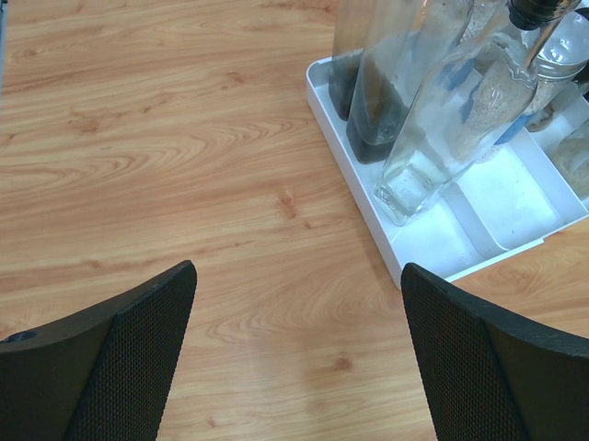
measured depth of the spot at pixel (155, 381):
108 millimetres
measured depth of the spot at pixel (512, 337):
74 millimetres
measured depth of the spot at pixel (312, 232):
378 millimetres
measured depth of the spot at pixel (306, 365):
337 millimetres
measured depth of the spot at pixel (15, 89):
438 millimetres
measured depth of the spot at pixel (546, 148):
400 millimetres
